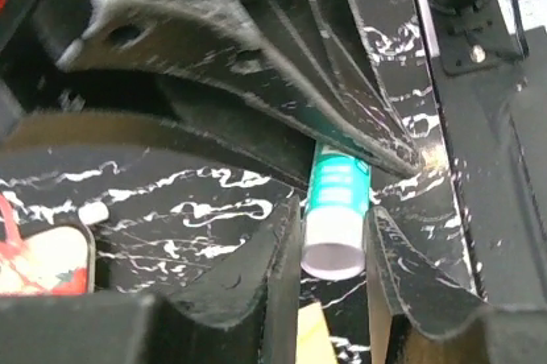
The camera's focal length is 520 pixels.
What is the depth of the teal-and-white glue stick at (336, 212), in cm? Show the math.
Physical span ≈ 3.9 cm
Edges: (331, 280), (341, 152)
Span in the image = √((341 − 331)² + (280 − 152)²) = 128 px
Depth = focal length × physical span / span in the image = 520 × 3.9 / 128 = 15.8 cm
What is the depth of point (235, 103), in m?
0.155
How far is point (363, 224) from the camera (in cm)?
14.5
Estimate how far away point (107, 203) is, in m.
0.565
